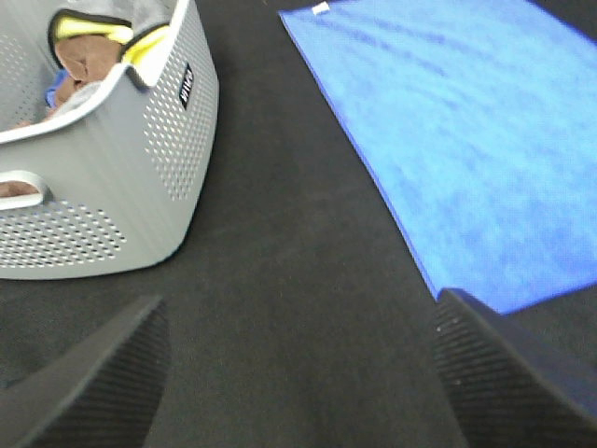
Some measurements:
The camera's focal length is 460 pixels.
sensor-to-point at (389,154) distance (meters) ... 0.51
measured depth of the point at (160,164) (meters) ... 0.41
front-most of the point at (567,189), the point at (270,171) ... point at (567,189)
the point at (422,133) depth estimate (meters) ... 0.53
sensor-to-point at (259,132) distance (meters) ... 0.57
